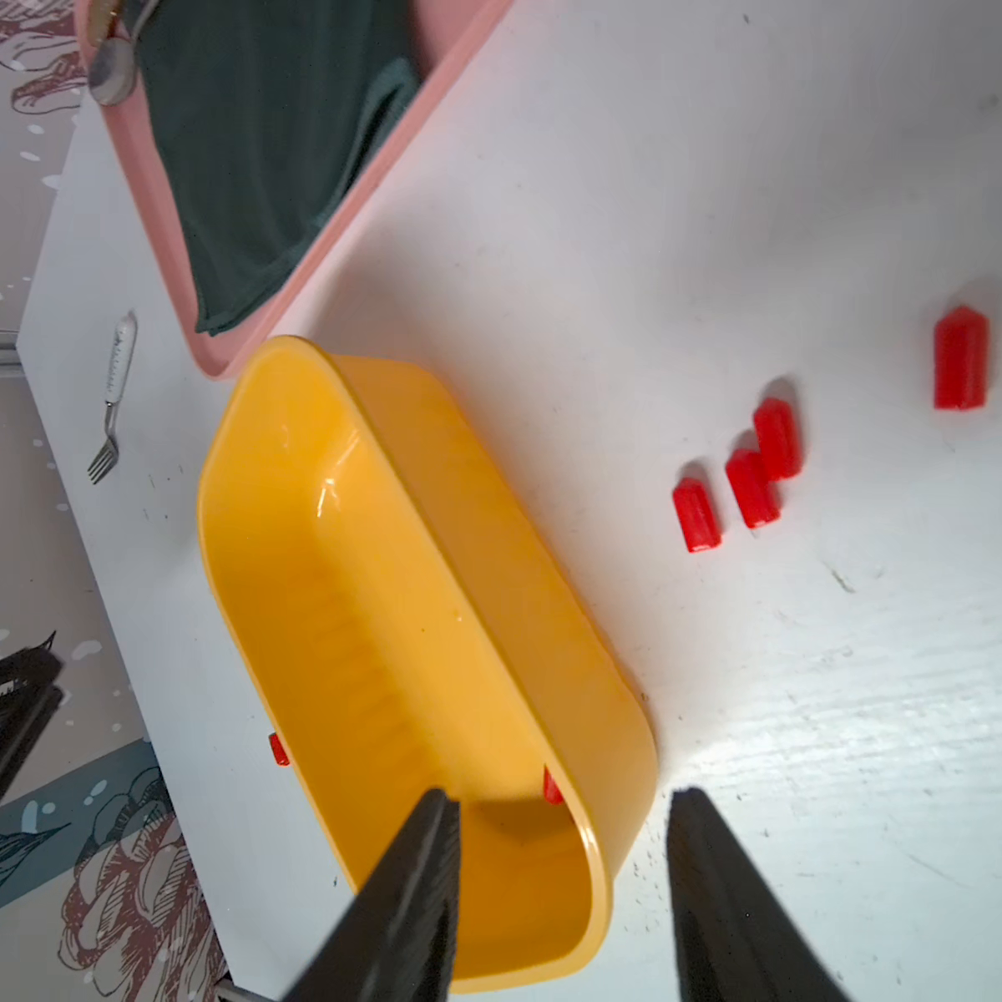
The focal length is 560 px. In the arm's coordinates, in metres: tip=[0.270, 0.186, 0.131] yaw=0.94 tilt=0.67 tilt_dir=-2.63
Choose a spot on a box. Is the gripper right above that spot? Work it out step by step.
Box: pixel (377, 608)
Where the gripper would land: (764, 596)
Offset right in the image ~ -0.201 m
Offset up in the image ~ -0.049 m
Image right, in the arm's axes = (cos(yaw), sin(yaw)) = (cos(0.94), sin(0.94)) = (0.590, 0.808)
Image up, in the arm's axes = (-sin(yaw), cos(yaw)) = (-0.808, 0.590)
Move = offset right * image right + offset up * image up = -0.201 * (0.590, 0.808) + (-0.049) * (-0.808, 0.590) = (-0.079, -0.191) m
Target = tip + move = (0.270, 0.186) + (-0.079, -0.191) = (0.191, -0.005) m
Length of the move = sqrt((-0.079)**2 + (-0.191)**2) = 0.207 m
Lined up (within 0.02 m)? 0.207 >= 0.02, so no
